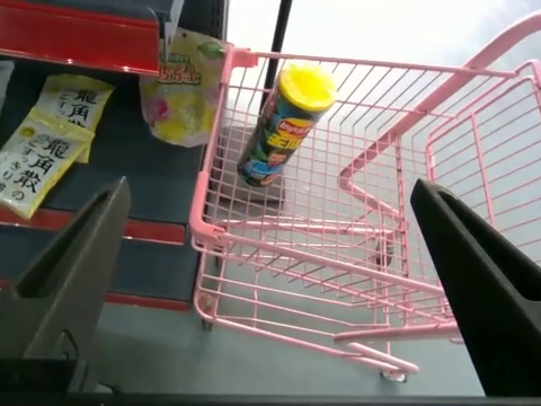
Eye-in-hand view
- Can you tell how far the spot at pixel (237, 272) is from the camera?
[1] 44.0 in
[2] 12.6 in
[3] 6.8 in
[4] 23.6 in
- [1]
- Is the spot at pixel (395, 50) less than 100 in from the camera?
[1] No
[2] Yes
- [2]
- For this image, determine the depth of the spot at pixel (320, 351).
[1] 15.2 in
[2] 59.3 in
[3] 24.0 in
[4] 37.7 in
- [4]
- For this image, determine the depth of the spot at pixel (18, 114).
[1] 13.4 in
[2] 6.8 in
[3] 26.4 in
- [3]
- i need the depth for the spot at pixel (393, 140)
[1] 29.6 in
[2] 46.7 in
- [1]
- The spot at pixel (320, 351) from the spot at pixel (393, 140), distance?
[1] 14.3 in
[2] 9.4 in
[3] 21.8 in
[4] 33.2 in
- [3]
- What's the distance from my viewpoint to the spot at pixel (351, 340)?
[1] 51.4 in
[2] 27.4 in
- [2]
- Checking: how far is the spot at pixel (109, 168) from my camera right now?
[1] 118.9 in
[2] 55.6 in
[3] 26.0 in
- [3]
